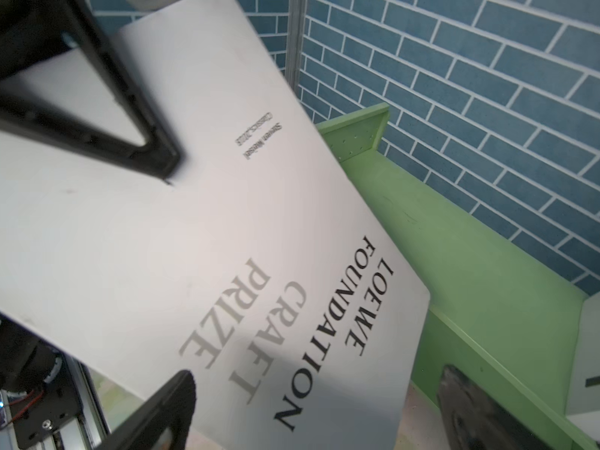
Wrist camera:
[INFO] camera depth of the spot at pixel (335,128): 36.4 cm
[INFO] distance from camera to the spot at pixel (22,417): 37.9 cm
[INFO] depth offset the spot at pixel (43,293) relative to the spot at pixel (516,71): -32.7 cm
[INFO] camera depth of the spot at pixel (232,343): 12.5 cm
